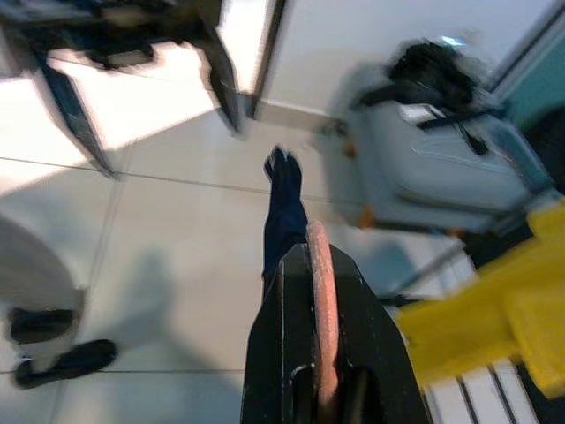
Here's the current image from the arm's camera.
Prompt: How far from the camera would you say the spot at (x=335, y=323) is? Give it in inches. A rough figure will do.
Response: 3

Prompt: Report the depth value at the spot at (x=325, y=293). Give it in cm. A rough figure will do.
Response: 7

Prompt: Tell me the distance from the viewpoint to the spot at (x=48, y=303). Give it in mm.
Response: 470

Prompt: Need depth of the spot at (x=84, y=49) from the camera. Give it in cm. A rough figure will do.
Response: 19

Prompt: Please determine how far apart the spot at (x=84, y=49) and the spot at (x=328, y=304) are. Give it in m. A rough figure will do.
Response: 0.20

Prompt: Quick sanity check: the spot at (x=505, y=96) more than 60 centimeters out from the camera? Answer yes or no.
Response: yes

